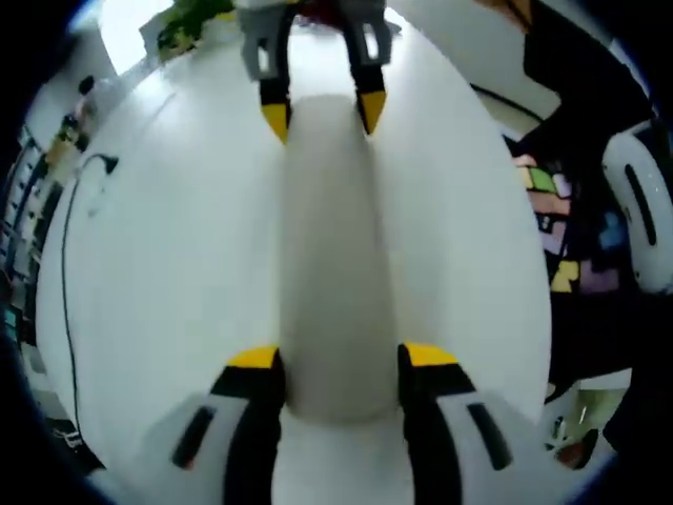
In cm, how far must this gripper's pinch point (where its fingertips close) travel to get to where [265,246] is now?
7.6

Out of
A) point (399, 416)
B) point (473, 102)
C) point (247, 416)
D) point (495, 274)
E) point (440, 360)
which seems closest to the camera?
point (247, 416)

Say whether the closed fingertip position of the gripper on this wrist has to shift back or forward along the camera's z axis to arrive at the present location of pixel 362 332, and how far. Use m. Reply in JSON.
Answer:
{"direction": "back", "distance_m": 0.033}

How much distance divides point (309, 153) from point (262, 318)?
4.18 inches

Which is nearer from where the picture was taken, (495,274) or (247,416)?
(247,416)

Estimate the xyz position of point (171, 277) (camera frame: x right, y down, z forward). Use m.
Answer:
(-0.138, 0.022, 0.137)

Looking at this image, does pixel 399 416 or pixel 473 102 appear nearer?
pixel 399 416

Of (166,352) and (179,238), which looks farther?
(179,238)

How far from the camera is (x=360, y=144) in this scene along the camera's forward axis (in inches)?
5.22

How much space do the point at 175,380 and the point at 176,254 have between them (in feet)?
0.338

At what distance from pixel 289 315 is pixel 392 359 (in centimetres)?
5.4

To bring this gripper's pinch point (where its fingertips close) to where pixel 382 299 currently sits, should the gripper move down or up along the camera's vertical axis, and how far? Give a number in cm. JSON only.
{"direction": "up", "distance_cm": 2.7}

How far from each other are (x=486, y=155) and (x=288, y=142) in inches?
7.88

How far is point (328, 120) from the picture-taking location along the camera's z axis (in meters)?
0.133

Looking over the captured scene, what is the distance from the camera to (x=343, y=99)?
14.9cm

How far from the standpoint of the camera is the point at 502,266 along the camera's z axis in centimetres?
14.1

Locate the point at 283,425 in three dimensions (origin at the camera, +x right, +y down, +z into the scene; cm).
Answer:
(-3.8, 11.2, 10.2)

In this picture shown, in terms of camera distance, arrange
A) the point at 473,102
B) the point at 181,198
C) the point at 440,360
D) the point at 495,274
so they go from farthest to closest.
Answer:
the point at 473,102 → the point at 181,198 → the point at 495,274 → the point at 440,360

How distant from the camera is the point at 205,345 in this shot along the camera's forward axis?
0.120 m

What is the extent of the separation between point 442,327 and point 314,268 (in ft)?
0.301

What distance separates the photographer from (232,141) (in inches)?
7.41

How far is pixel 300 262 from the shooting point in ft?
0.337

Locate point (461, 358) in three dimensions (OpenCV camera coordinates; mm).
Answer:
(79, 72, 118)

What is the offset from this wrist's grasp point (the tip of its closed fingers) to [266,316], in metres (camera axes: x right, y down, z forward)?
(-0.046, -0.008, 0.005)

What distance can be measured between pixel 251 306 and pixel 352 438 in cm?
10.9

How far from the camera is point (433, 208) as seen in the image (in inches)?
6.20

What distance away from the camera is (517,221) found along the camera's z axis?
15.6 cm
